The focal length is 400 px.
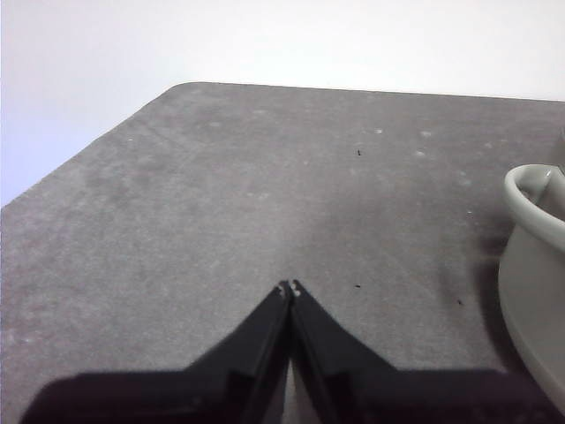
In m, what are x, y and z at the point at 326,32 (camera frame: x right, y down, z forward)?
(0.063, -0.309, 0.690)

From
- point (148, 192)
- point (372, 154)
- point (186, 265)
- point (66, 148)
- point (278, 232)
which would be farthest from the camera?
point (66, 148)

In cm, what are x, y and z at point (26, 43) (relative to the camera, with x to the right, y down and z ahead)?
(-48.4, -31.2, 73.9)

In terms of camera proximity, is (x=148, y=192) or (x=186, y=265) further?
(x=148, y=192)

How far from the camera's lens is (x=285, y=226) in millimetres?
366

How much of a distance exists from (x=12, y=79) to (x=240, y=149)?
0.570 meters

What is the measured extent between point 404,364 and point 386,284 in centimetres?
6.9

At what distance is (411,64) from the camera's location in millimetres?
705

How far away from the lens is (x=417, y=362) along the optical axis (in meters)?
0.246

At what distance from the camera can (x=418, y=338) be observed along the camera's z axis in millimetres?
261

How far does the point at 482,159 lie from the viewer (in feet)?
1.603

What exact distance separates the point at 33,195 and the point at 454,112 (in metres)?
0.578

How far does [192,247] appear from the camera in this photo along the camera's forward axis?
1.107 feet

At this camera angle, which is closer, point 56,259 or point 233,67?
point 56,259

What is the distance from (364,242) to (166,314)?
171mm

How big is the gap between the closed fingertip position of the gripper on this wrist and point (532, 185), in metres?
0.154

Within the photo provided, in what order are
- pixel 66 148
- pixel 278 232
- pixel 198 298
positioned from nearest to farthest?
1. pixel 198 298
2. pixel 278 232
3. pixel 66 148

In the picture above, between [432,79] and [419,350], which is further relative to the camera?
[432,79]

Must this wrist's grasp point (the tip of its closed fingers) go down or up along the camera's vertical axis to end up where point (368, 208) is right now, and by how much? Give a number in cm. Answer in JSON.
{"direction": "up", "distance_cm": 3.0}

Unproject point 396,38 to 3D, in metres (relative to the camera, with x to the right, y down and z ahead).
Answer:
(0.183, -0.296, 0.685)

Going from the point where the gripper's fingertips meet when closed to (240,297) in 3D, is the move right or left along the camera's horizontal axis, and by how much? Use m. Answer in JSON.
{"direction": "left", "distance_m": 0.035}

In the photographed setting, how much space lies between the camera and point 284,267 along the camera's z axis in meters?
0.318

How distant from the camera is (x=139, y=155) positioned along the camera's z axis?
489 mm

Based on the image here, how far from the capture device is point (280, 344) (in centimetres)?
10.3

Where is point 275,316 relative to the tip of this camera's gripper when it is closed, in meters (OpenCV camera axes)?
(-0.003, 0.000, -0.030)

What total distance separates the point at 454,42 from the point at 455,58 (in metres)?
0.027

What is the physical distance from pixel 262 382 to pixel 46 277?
287 mm
